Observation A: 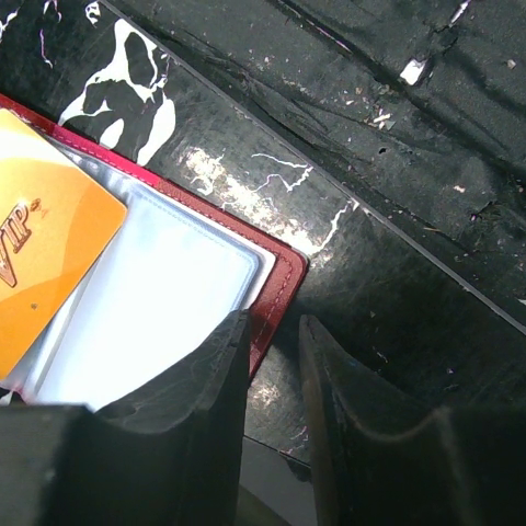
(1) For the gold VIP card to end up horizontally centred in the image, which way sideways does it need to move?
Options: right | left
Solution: right
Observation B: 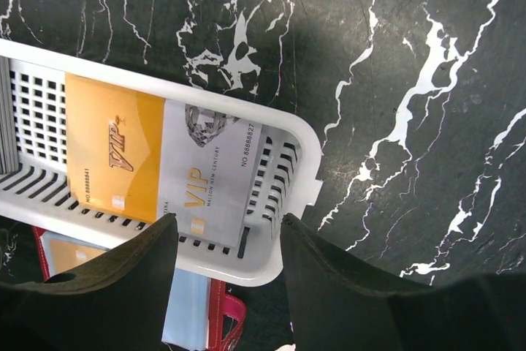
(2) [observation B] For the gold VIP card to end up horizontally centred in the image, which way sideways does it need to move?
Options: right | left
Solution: right
